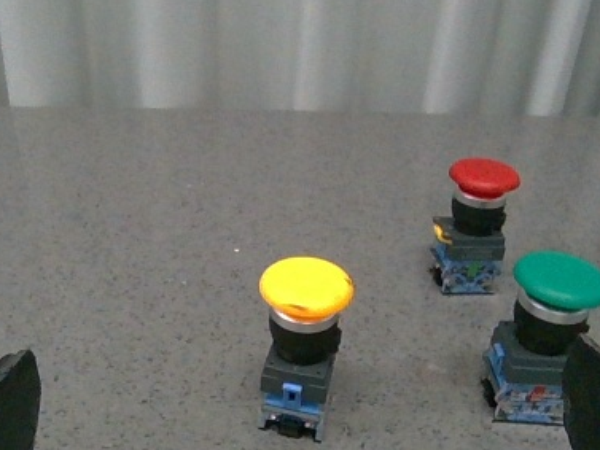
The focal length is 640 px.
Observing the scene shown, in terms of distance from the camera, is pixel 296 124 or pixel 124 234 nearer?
pixel 124 234

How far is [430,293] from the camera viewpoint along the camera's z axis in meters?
0.40

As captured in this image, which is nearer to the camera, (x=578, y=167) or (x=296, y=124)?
(x=578, y=167)

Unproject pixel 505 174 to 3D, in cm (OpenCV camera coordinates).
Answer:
(11.5, -2.9, 37.3)

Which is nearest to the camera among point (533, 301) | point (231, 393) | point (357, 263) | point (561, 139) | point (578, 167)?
point (533, 301)

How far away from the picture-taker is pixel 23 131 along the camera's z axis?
1.954ft

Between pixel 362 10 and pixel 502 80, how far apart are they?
17.2 centimetres

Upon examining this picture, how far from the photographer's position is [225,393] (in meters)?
0.31

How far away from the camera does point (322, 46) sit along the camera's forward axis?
659 mm

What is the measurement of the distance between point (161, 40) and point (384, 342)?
16.81 inches

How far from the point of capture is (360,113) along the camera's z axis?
27.44 inches

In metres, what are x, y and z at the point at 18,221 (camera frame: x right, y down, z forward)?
(-0.202, -0.002, 0.438)

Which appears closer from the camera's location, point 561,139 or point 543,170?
point 543,170

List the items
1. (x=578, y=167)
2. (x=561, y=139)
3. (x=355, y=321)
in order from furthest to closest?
(x=561, y=139) > (x=578, y=167) > (x=355, y=321)

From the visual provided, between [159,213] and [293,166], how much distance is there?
0.465 feet

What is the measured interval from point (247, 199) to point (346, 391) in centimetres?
21.4

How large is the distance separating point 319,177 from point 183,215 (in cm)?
13.0

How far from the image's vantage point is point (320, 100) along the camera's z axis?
68.6cm

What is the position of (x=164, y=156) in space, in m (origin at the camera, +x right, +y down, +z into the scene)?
(-0.121, -0.061, 0.561)

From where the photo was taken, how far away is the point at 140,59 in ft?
2.14

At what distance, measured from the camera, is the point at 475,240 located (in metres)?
0.38

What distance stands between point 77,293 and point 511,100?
1.733ft

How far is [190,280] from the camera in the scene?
39.0 cm
